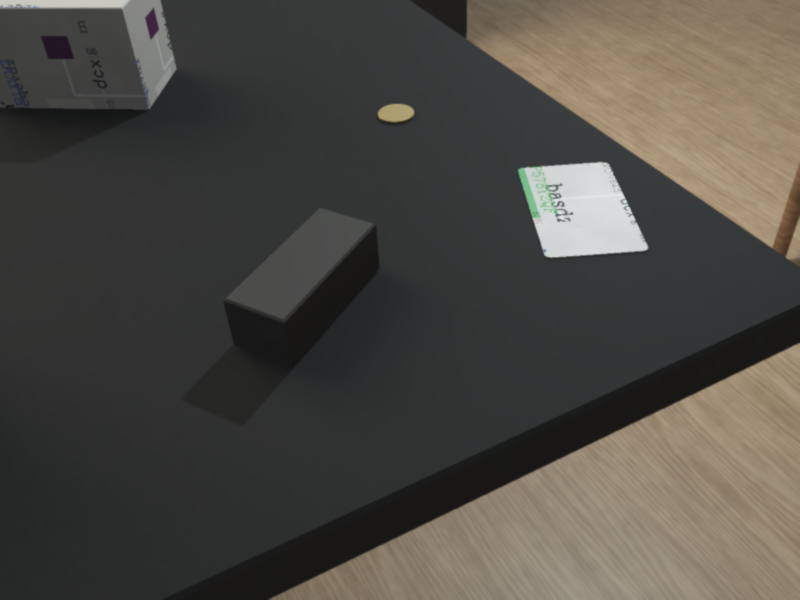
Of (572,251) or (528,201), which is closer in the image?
(572,251)

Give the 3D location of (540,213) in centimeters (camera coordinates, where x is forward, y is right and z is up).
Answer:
(46.0, 7.7, 4.8)

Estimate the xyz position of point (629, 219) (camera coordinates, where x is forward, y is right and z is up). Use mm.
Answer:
(452, 124, 44)

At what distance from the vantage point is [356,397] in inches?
14.33

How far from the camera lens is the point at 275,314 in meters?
0.363

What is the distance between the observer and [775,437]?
129.5 cm

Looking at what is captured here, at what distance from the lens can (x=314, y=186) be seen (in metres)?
0.491

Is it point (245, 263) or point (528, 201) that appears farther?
point (528, 201)

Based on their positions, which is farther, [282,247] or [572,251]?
[572,251]

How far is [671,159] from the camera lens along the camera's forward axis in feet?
6.246

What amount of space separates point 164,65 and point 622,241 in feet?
1.154

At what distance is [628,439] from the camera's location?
1304mm

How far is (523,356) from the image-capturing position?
0.378 metres

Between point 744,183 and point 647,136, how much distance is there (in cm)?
26.8

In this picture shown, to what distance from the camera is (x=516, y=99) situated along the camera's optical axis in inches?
22.07

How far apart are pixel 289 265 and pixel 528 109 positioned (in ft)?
0.780

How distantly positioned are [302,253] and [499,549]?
878 millimetres
